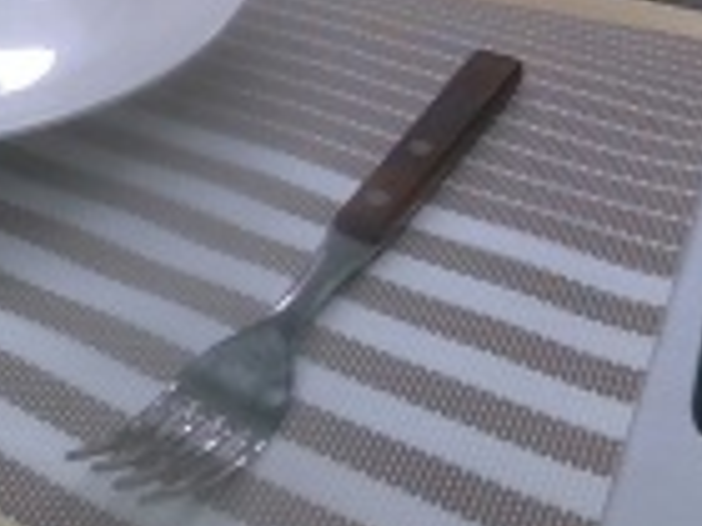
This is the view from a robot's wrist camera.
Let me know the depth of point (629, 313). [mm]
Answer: The depth is 269 mm.
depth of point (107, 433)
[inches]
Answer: Maybe 8.7 in.
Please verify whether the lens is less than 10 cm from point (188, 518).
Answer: no
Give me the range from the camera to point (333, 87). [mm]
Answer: Roughly 333 mm.
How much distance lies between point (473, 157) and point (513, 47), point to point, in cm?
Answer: That's roughly 6.7 cm.
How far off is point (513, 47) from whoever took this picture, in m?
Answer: It's roughly 0.364 m from the lens.
